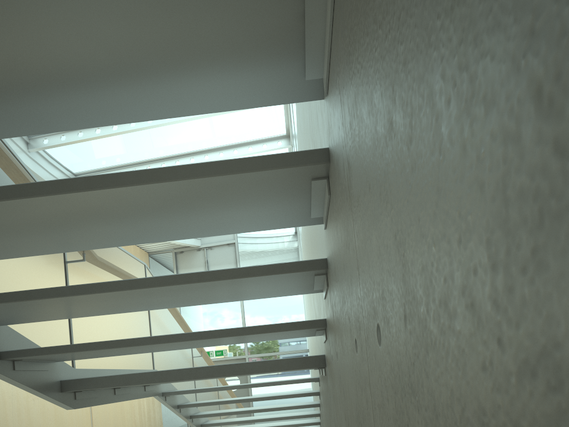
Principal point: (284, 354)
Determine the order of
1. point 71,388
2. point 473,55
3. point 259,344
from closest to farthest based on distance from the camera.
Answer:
1. point 473,55
2. point 71,388
3. point 259,344

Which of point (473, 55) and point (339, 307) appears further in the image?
point (339, 307)

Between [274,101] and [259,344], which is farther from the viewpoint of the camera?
[259,344]

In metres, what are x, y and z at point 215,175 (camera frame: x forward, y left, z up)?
(1.17, 0.17, 0.44)

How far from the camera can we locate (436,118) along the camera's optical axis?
1.06 ft

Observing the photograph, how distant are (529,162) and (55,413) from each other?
9397 millimetres

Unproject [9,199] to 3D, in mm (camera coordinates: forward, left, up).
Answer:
(1194, 697, 392)

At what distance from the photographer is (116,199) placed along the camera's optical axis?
4.11ft

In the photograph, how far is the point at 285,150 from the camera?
10145 millimetres

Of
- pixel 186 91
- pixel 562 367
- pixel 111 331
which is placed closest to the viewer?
pixel 562 367

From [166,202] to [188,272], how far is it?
13892 mm

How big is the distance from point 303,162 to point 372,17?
670 mm

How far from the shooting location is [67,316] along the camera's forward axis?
210 cm

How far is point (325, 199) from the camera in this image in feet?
4.46

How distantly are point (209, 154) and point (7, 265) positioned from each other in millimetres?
8086

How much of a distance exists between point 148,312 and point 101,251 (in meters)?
1.01

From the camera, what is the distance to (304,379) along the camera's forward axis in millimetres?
4463

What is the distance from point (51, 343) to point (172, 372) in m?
0.71

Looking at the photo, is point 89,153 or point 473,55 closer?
point 473,55

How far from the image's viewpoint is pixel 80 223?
141cm

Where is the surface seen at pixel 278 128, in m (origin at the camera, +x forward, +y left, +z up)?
(9.15, 0.12, 4.38)

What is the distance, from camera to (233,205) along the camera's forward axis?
138 centimetres

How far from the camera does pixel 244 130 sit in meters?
9.00
